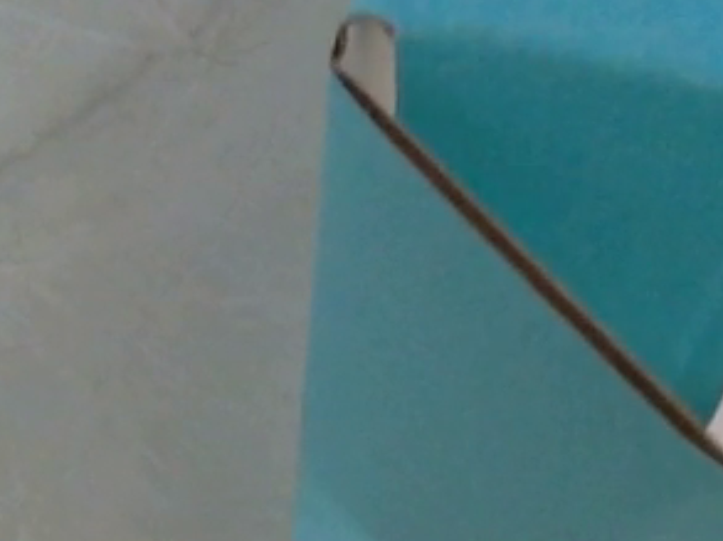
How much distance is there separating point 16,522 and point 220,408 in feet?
0.13

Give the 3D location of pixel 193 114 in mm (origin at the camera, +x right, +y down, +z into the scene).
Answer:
(-32, -30, 195)

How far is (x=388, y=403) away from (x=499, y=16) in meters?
0.03

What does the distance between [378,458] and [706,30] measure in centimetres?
4.7

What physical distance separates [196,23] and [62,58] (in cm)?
2.8

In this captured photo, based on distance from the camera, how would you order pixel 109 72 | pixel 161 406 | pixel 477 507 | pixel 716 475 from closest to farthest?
1. pixel 716 475
2. pixel 477 507
3. pixel 161 406
4. pixel 109 72

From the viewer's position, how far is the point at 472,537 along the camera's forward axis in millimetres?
80

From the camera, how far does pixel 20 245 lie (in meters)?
0.17

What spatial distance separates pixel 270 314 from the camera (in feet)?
0.60

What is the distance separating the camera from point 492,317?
0.197 ft

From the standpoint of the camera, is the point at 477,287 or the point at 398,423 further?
the point at 398,423

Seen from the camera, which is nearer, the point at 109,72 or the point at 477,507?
the point at 477,507

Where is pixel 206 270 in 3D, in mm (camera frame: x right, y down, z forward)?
(-28, 0, 182)

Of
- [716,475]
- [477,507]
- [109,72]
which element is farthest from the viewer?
[109,72]

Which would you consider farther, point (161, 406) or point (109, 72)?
point (109, 72)

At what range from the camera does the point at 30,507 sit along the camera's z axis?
15.6cm

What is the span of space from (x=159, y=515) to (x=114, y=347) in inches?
1.20

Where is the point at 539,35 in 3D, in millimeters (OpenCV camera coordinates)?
(12, -15, 64)

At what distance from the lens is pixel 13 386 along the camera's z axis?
0.536ft

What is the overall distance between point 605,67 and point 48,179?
13.7cm

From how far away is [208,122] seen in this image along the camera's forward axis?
0.20 m

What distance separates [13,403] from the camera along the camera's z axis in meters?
0.16

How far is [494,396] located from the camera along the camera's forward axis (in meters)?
0.07
